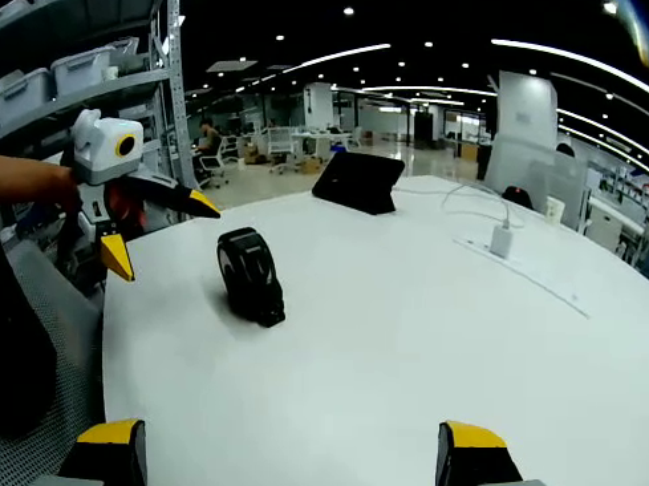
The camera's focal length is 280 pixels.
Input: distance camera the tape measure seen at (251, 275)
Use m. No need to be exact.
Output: 0.28
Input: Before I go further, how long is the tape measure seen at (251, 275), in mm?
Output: 107
